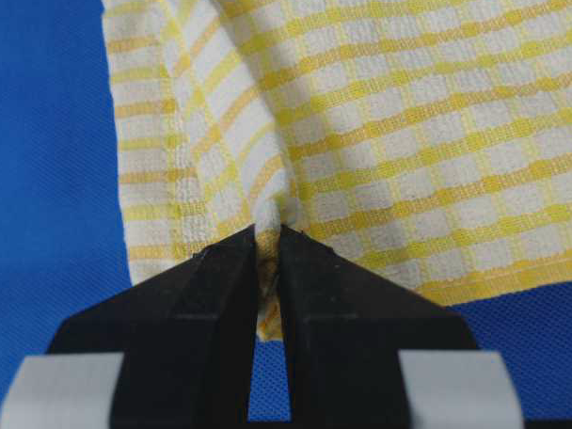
<question>What's the distance to the surface at (134, 126) from the camera position?</question>
<answer>Approximately 0.216 meters</answer>
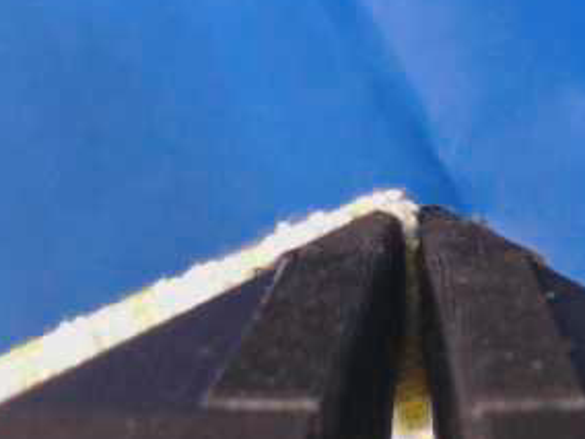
<question>What's the distance to the surface at (112, 413) from the camera position?</question>
<answer>Approximately 0.087 meters</answer>
